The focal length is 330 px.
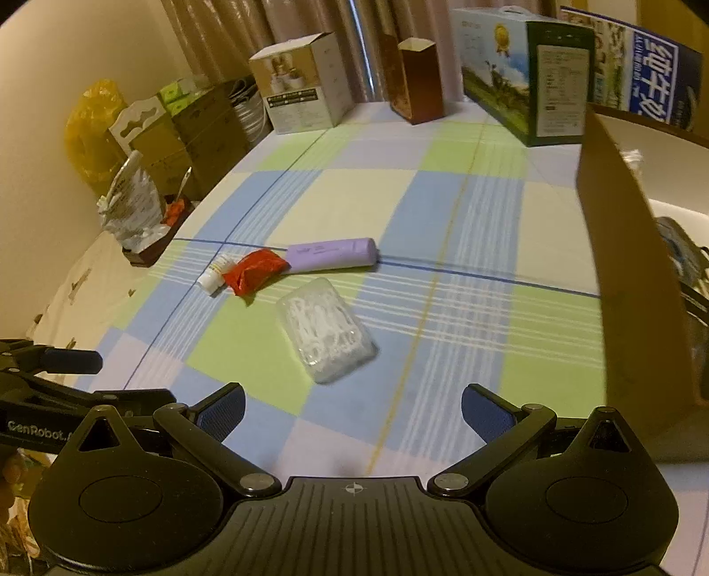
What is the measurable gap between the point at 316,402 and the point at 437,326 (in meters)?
0.119

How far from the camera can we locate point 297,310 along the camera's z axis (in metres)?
0.290

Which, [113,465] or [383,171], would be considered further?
[383,171]

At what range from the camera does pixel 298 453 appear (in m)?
0.234

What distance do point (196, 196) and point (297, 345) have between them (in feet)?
3.498

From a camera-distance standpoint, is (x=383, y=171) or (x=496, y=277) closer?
(x=496, y=277)

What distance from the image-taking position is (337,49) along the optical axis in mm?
517

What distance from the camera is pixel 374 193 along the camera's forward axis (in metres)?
0.409

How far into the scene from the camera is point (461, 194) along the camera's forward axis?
0.373m

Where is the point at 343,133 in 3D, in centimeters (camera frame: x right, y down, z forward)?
(-1.9, -31.6, 54.4)

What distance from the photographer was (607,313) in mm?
223

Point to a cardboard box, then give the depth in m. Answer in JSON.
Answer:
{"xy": [629, 266], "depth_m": 0.180}

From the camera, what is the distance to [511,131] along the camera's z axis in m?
0.439

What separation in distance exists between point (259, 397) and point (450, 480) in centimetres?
24.1

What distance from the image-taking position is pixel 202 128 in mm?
1000

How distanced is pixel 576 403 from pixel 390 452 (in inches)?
5.82

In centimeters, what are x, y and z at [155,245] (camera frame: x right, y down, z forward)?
(-63.8, -20.2, 92.1)

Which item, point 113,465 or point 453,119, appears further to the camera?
point 453,119
